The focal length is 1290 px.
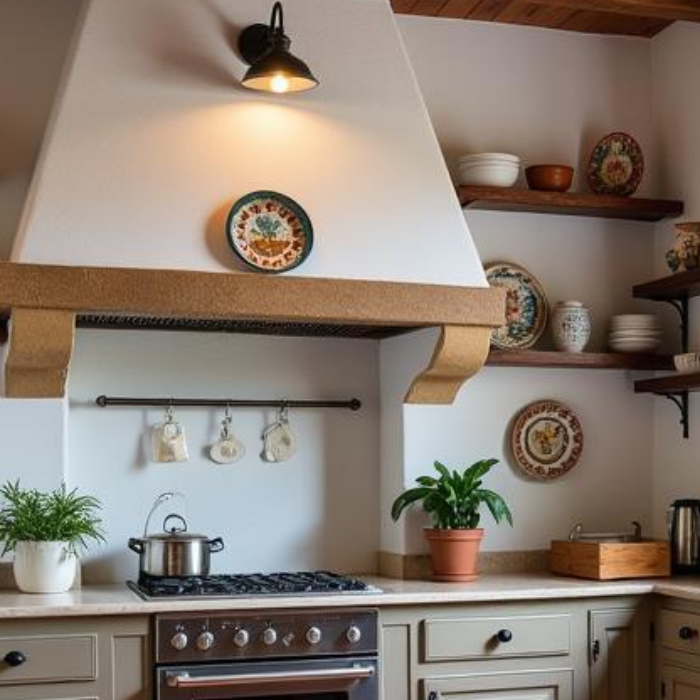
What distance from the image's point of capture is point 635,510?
447 centimetres

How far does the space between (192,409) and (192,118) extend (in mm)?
968

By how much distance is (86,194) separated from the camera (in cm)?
359

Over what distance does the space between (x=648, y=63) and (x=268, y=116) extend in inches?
63.8

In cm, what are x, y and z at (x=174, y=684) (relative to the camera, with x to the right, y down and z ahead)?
(-46, 88, 337)

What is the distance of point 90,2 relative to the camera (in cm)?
375

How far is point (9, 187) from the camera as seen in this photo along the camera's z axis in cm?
410

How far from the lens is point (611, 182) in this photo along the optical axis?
449 centimetres

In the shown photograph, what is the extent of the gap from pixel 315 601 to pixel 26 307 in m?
1.10

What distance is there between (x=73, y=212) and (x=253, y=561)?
52.0 inches

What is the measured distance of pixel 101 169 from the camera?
3.62 meters

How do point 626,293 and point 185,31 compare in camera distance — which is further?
point 626,293

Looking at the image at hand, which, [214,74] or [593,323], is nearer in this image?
[214,74]

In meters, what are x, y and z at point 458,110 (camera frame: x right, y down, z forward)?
(0.38, -0.82, 4.45)

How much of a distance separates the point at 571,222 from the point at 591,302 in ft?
0.94

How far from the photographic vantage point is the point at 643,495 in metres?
4.49

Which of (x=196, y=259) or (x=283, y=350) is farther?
(x=283, y=350)

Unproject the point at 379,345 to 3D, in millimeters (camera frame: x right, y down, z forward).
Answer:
(104, -11, 4414)

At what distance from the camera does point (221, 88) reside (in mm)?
3783

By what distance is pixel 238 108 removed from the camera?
3774 mm

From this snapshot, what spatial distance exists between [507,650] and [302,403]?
44.0 inches
